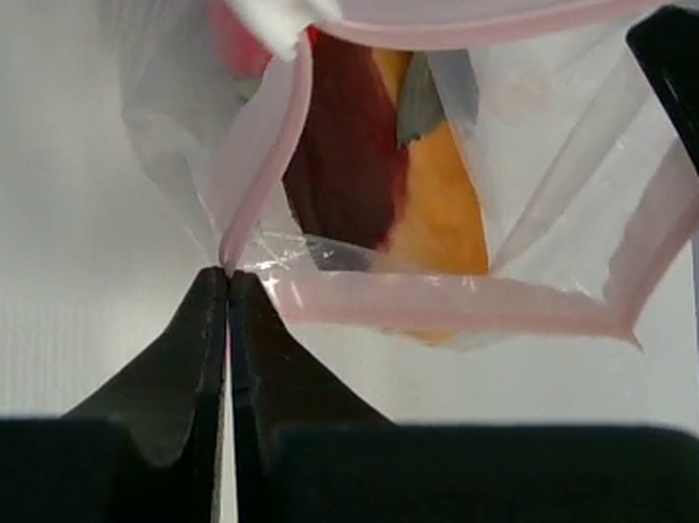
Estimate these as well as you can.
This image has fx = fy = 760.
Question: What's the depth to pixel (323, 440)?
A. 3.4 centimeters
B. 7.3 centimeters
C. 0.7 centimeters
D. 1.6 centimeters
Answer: A

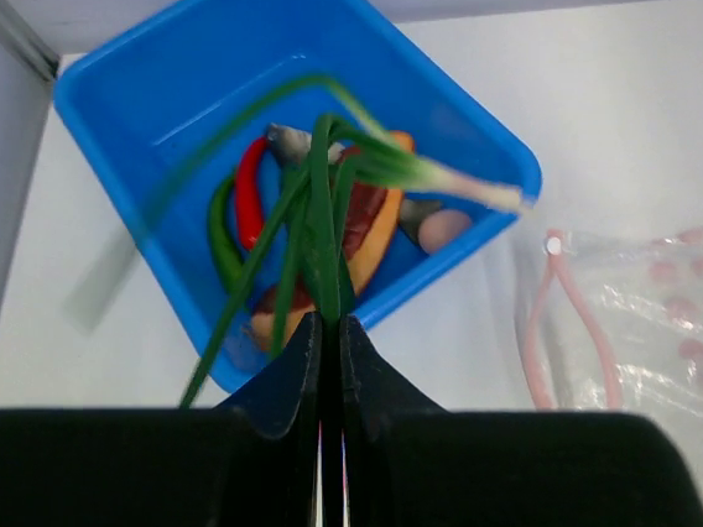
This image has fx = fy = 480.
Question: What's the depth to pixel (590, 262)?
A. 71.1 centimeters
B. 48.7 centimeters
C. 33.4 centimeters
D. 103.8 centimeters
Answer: B

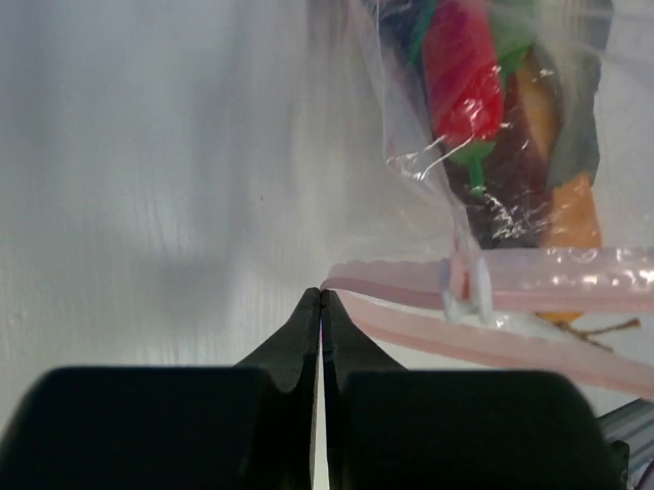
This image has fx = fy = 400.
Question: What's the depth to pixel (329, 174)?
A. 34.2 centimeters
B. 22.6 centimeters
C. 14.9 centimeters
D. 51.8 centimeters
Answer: B

